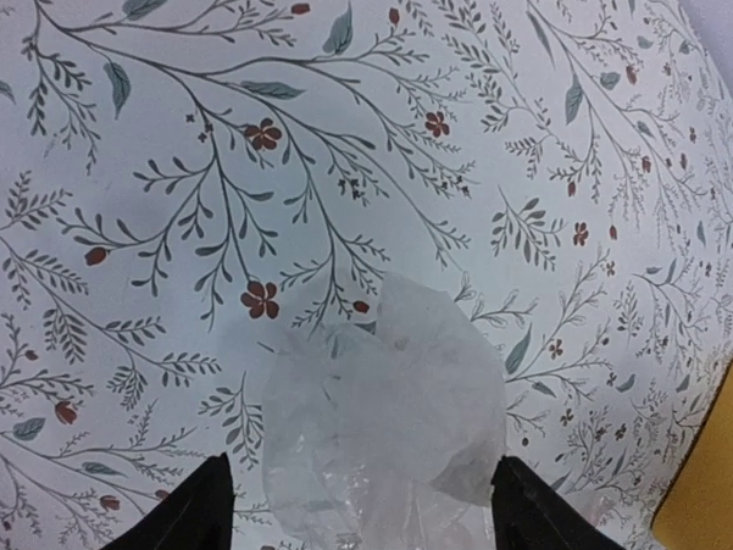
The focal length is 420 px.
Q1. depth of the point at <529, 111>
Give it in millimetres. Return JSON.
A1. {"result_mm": 228}

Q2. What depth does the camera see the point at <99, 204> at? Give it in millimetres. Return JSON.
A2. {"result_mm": 156}

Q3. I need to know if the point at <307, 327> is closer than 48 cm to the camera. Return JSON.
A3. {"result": true}

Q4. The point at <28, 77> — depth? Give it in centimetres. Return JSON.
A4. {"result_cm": 13.3}

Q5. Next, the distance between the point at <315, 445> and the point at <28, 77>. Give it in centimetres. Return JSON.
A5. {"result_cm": 23.4}

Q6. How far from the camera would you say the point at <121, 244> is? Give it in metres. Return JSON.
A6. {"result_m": 0.162}

